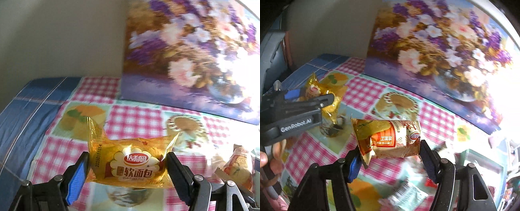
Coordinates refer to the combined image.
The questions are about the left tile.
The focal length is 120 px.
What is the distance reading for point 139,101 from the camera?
0.32 m

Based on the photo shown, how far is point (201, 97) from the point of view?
0.29 metres

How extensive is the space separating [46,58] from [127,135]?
1.450ft

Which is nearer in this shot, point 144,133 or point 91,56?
point 144,133

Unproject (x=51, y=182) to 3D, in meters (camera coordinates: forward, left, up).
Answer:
(0.056, 0.052, -0.049)

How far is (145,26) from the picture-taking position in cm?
23.9

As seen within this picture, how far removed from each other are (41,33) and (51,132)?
407 millimetres

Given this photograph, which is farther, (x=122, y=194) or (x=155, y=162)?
(x=122, y=194)

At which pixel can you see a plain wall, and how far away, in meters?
(58, 35), 0.337 meters

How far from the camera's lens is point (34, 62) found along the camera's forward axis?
15.27 inches

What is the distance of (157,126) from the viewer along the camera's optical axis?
0.858 ft

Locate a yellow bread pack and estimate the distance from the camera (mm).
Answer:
(130, 164), 92 mm

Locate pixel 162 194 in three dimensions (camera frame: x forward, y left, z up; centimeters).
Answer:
(15.4, -5.4, -14.1)

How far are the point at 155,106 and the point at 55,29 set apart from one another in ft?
1.47

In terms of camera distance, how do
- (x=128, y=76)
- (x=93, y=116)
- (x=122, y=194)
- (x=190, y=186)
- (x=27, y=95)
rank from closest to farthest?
1. (x=190, y=186)
2. (x=122, y=194)
3. (x=93, y=116)
4. (x=128, y=76)
5. (x=27, y=95)

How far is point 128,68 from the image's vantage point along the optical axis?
28.8 centimetres

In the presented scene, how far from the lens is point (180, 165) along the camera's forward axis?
0.08 m

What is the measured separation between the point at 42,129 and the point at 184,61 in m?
0.37

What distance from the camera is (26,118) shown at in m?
0.25
